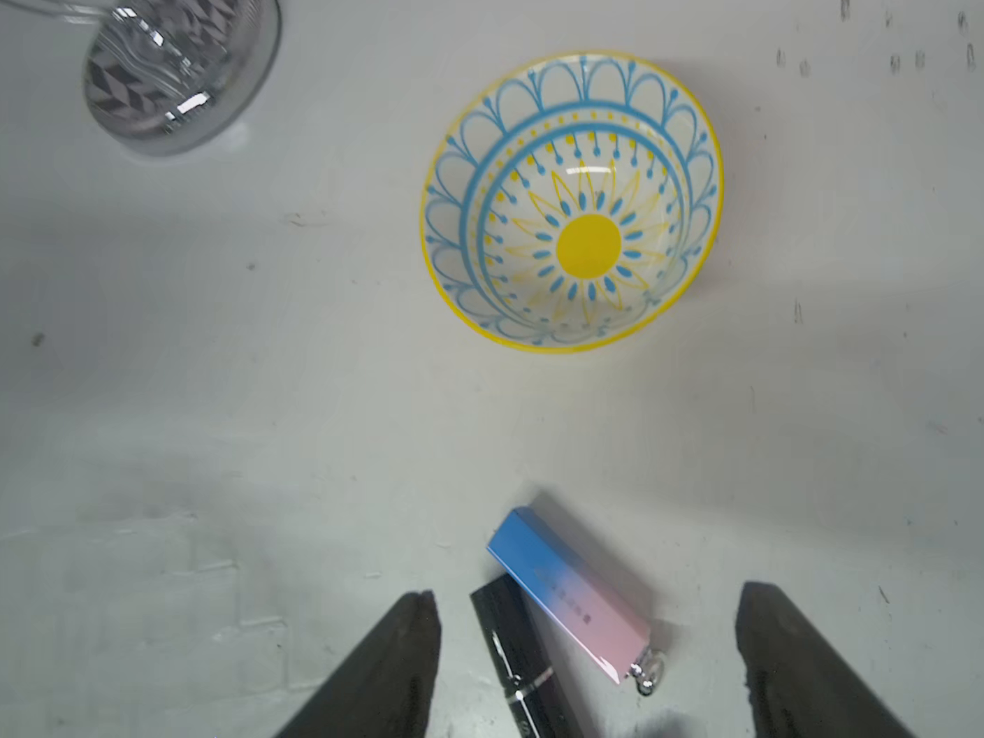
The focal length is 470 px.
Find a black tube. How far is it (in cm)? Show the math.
Position in the image: (509, 654)
Opposite edges: (498, 675), (547, 654)
Size in pixels = √((547 − 498)² + (675 − 654)²) = 53 px
Actual size ≈ 2.0 cm
Distance = focal length × actual size / size in pixels = 470 × 2.0 / 53 = 17.7 cm
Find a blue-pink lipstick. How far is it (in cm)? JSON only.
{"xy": [567, 595], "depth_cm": 18.4}
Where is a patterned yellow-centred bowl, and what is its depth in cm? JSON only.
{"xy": [575, 200], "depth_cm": 22.2}
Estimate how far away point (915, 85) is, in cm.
21.9
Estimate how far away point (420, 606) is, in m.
0.084
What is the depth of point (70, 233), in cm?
32.3
